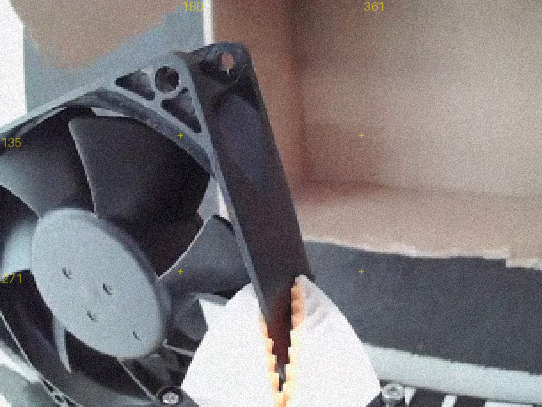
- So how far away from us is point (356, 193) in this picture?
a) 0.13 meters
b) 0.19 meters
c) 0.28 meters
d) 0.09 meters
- c
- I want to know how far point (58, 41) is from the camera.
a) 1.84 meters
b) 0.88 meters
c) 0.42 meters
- c
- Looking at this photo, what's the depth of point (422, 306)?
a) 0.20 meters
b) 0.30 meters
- b
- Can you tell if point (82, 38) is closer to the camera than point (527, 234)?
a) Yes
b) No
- b
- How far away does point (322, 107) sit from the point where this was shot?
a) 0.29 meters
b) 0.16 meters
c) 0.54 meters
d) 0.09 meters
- a
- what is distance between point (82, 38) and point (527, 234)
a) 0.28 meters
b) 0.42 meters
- b
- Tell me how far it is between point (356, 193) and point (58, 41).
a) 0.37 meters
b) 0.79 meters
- a
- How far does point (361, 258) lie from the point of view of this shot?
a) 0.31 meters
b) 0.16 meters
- a
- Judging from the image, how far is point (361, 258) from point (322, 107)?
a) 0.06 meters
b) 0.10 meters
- b
